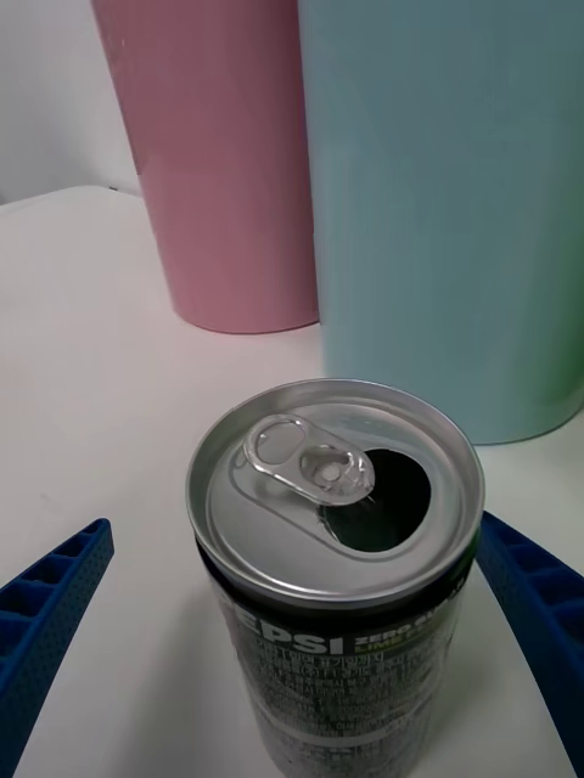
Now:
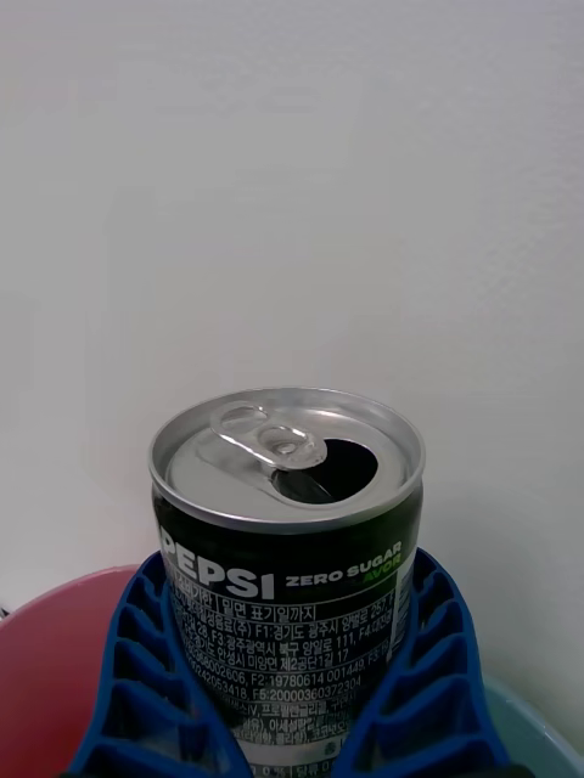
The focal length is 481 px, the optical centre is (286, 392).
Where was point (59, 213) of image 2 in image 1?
out of view
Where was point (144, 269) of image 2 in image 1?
out of view
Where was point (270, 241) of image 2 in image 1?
out of view
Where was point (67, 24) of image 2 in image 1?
out of view
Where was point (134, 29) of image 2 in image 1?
out of view
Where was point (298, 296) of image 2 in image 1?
out of view
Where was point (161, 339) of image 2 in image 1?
out of view
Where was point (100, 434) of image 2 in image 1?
out of view
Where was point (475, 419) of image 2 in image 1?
out of view
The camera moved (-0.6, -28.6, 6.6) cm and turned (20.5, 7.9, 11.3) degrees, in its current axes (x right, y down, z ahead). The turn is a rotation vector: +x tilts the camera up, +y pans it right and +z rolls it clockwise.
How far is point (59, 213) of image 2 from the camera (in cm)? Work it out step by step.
Same point in image 1: out of view, so can't triangulate
Depth ≈ 25.9 cm
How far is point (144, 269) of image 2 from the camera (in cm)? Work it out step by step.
Same point in image 1: out of view, so can't triangulate
Depth ≈ 23.9 cm
